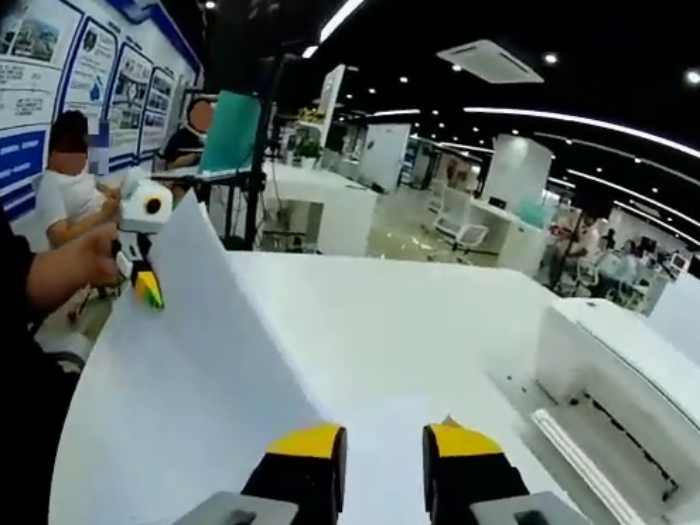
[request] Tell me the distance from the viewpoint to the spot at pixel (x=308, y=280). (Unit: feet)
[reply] 1.9 feet.
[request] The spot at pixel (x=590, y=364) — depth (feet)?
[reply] 0.9 feet.
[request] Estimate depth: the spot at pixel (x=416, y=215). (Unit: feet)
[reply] 16.6 feet.
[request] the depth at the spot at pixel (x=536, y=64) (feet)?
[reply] 7.1 feet.
